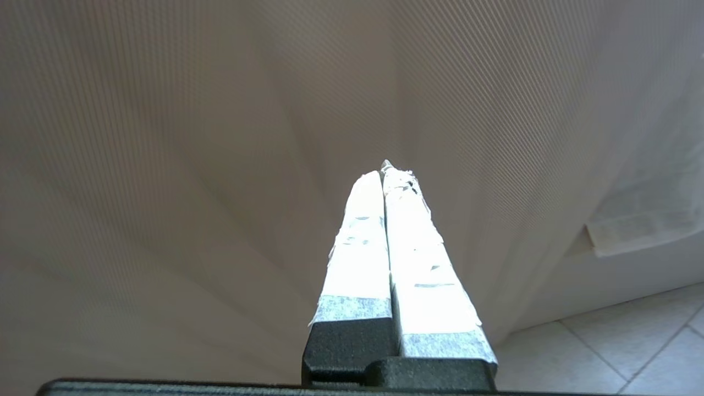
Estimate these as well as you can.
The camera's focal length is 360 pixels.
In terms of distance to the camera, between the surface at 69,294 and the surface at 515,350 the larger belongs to the surface at 515,350.
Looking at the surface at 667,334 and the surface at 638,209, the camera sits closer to the surface at 638,209.
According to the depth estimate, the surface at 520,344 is 766 millimetres from the camera.
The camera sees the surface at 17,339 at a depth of 300 millimetres.
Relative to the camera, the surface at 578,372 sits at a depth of 718 millimetres.
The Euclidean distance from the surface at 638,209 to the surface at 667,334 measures 489 millimetres.
